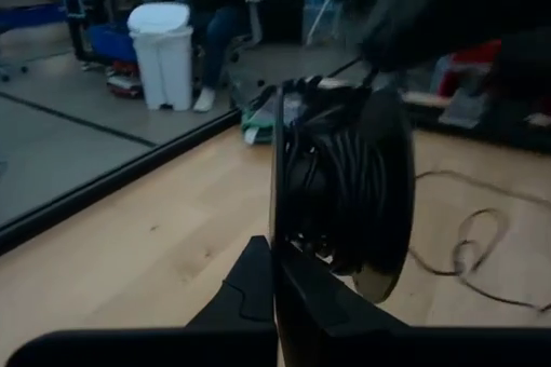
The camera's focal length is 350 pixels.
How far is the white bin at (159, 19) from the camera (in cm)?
262.2
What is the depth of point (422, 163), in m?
0.46
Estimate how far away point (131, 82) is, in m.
3.06
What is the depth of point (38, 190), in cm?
185.7
